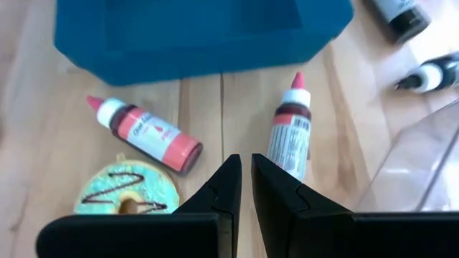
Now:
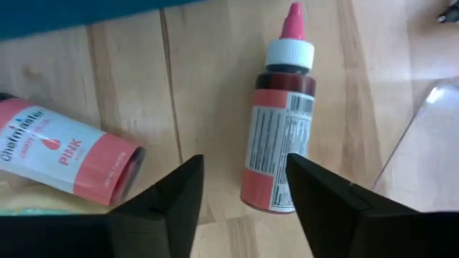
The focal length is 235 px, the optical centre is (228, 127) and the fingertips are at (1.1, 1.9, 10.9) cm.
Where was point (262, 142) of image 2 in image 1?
[276, 143]
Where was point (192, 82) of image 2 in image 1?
[235, 113]
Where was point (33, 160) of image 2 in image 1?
[147, 137]
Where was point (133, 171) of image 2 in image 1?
[195, 155]
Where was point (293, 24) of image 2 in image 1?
[298, 82]
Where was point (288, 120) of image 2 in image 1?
[292, 131]
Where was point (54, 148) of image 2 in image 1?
[160, 131]
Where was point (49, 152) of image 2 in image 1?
[156, 133]
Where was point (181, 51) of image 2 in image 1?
[231, 97]
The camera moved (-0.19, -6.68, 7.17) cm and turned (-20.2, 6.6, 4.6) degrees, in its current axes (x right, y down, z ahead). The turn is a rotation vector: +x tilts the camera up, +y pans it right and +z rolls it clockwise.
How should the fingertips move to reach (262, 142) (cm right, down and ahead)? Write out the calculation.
Match in image 1: (276, 143)
Lens distortion: small
With the camera's turn undone = (276, 143) rotated by (20.2, -6.6, -4.6) degrees = (247, 56)
Disparity in y = 56 − 142 = -86 px
Pixels from centre = 56 − 127 = -71 px
Depth = (focal length × move down − pixels from centre × move ahead) ÷ disparity = (235 × (-6.68) − (-71) × 7.17) ÷ (-86) = (-1569.8 − (-509.07)) ÷ (-86) = -1060.73 ÷ (-86) = 12.3 cm
Right of the camera = (x − centre x) × depth ÷ focal length = (262 − 228) × 12.3 ÷ 235 = 1.8 cm
Down from the camera = (y − centre y) × depth ÷ focal length = (142 − 127) × 12.3 ÷ 235 = 0.8 cm
Offset = (right, down, depth) − fingertips = (1.8, 0.8, 12.3) − (1.1, 1.9, 10.9) = (0.7, -1.1, 1.4) cm
If I closed now, would that point be between the fingertips? no
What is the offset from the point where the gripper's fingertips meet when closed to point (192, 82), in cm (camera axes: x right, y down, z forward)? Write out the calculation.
Match in image 1: (235, 113)
Lens distortion: small
With the camera's turn undone = (235, 113) rotated by (20.2, -6.6, -4.6) degrees = (202, 25)
Disparity in y = 25 − 82 = -57 px
Pixels from centre = 25 − 127 = -102 px
Depth = (focal length × move down − pixels from centre × move ahead) ÷ disparity = (235 × (-6.68) − (-102) × 7.17) ÷ (-57) = (-1569.8 − (-731.34)) ÷ (-57) = -838.46 ÷ (-57) = 14.7 cm
Right of the camera = (x − centre x) × depth ÷ focal length = (192 − 228) × 14.7 ÷ 235 = -2.3 cm
Down from the camera = (y − centre y) × depth ÷ focal length = (82 − 127) × 14.7 ÷ 235 = -2.8 cm
Offset = (right, down, depth) − fingertips = (-2.3, -2.8, 14.7) − (1.1, 1.9, 10.9) = (-3.4, -4.7, 3.8) cm
If I closed now, would that point be between the fingertips? no
